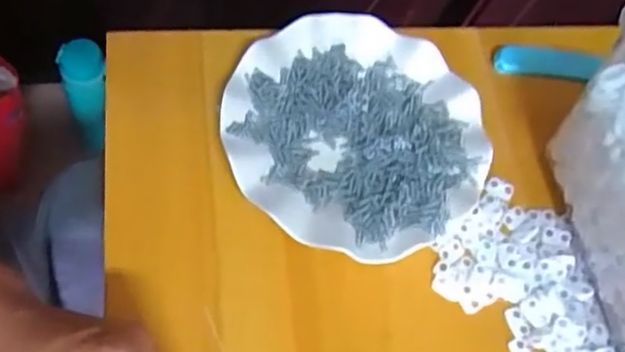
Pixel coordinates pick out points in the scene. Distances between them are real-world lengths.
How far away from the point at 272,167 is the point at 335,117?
63mm

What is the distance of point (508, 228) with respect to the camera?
1.556 feet

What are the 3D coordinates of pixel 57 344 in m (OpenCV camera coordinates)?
(-0.126, 0.084, 0.301)

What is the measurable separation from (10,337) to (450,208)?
28.8cm

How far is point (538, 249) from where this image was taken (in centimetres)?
46.8

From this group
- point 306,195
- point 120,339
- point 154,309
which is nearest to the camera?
point 120,339

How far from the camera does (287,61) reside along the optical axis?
0.476 meters

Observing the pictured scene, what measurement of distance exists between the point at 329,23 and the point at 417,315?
8.60 inches

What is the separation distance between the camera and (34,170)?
86.6 centimetres

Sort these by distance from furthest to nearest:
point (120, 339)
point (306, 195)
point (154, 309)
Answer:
1. point (306, 195)
2. point (154, 309)
3. point (120, 339)

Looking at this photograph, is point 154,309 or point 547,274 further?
point 547,274

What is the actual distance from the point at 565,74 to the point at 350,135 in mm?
179

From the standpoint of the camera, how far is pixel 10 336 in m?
0.303

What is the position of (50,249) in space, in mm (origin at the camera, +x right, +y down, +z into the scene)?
(-192, 54, 444)

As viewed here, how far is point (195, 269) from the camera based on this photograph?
1.339 ft

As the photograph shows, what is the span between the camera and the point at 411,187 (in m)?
0.452

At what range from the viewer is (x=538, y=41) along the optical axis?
21.70 inches

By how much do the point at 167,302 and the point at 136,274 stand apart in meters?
0.028

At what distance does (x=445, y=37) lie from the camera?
0.536 meters

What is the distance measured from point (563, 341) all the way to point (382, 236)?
130mm

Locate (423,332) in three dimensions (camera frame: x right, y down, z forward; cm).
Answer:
(6.7, 10.0, 43.2)

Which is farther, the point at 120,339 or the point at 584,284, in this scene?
the point at 584,284
